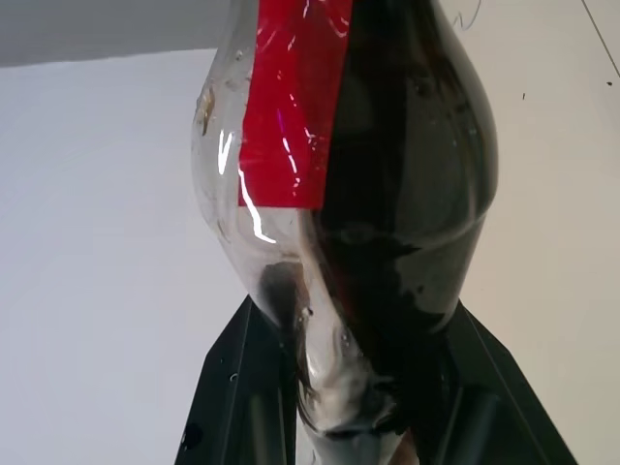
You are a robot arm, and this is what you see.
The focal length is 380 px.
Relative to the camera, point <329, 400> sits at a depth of 66mm.
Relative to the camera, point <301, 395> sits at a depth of 67mm.
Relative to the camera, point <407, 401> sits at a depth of 68mm.
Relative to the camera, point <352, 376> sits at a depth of 64mm.
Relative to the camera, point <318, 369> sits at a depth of 64mm.
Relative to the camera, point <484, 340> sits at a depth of 70mm.
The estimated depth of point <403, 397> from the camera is 68mm.
